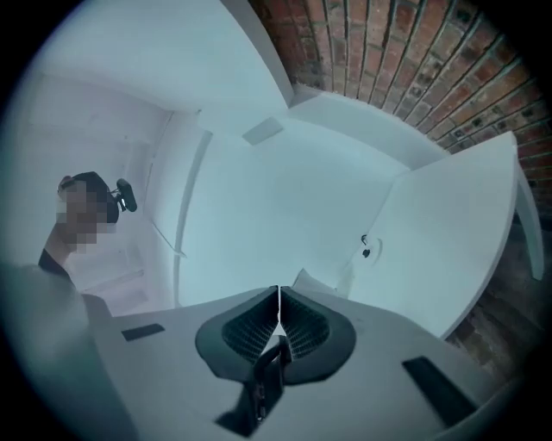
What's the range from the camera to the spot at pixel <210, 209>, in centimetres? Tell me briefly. The depth is 91.2 centimeters.
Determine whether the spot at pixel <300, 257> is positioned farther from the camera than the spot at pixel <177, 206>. no
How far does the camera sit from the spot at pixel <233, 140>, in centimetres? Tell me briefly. Roughly 77.2 centimeters from the viewpoint.
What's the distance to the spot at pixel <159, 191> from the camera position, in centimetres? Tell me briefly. Estimated at 109.4 centimeters.
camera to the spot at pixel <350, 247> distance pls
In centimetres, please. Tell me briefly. Its depth is about 61.8 centimeters.
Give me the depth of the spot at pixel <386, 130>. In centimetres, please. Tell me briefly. Its depth is about 37.6 centimeters.
